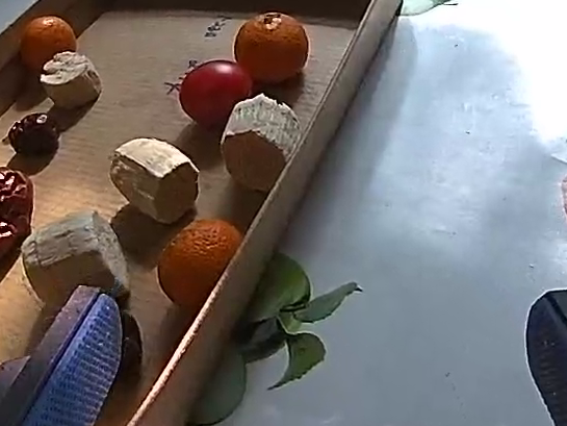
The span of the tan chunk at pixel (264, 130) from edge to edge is 2.6 centimeters.
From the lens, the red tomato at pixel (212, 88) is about 26.9 centimeters away.
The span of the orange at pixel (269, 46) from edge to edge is 3.4 centimeters.
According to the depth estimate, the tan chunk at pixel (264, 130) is 23.6 centimeters from the camera.
